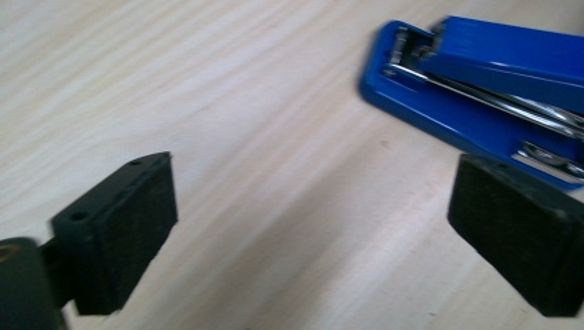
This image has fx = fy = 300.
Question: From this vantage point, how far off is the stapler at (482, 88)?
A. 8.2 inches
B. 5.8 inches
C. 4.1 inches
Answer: B. 5.8 inches

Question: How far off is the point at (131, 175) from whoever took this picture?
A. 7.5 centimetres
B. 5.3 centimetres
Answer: A. 7.5 centimetres

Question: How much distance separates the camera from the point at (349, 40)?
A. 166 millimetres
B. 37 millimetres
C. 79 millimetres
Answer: A. 166 millimetres

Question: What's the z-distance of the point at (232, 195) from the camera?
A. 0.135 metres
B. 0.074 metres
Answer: A. 0.135 metres

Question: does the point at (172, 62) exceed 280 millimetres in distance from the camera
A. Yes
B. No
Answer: B. No

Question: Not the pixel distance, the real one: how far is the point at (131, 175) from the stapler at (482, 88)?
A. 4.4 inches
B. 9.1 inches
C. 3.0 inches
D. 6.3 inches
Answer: D. 6.3 inches

